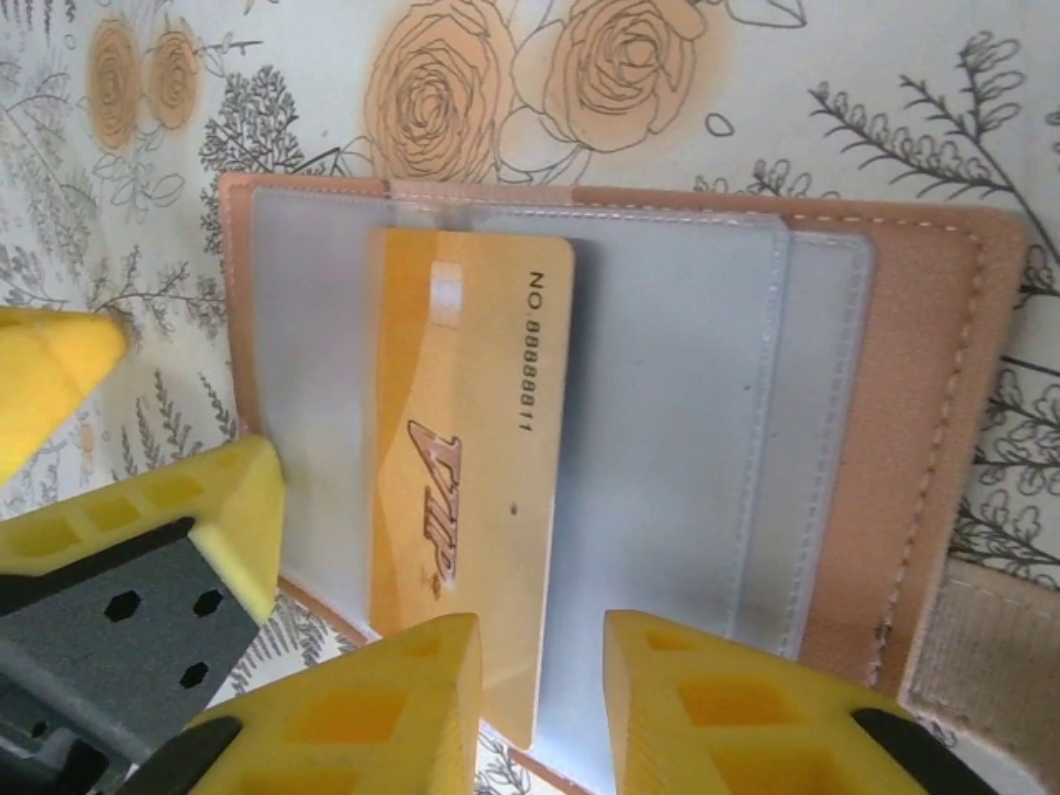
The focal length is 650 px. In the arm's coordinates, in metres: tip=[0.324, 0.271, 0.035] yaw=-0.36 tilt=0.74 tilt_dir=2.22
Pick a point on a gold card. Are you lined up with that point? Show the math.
Gold card: pixel (472, 496)
Where the gripper would land if it went straight down: (618, 597)
Error right in the picture ≈ -0.022 m
Error up in the picture ≈ 0.017 m
Picture right, in the arm's axes = (cos(yaw), sin(yaw)) = (cos(-0.36), sin(-0.36)) = (0.936, -0.352)
Picture up, in the arm's axes = (-sin(yaw), cos(yaw)) = (0.352, 0.936)
Move = error right × picture right + error up × picture up = -0.022 × (0.936, -0.352) + 0.017 × (0.352, 0.936) = (-0.015, 0.024) m
New position = tip + move = (0.324, 0.271) + (-0.015, 0.024) = (0.309, 0.295) m
Distance to move = √((-0.015)² + 0.024²) = 0.028 m
Lined up (within 0.02 m)? 0.028 ≥ 0.02, so no
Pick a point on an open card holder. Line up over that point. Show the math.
Open card holder: pixel (928, 413)
Where the gripper would land if it went straight down: (618, 597)
Error right in the picture ≈ 0.045 m
Error up in the picture ≈ 0.033 m
Picture right, in the arm's axes = (cos(yaw), sin(yaw)) = (cos(-0.36), sin(-0.36)) = (0.936, -0.352)
Picture up, in the arm's axes = (-sin(yaw), cos(yaw)) = (0.352, 0.936)
Move = error right × picture right + error up × picture up = 0.045 × (0.936, -0.352) + 0.033 × (0.352, 0.936) = (0.054, 0.015) m
New position = tip + move = (0.324, 0.271) + (0.054, 0.015) = (0.378, 0.286) m
Distance to move = √(0.054² + 0.015²) = 0.056 m
Already lined up (within 0.02 m)? 0.056 ≥ 0.02, so no
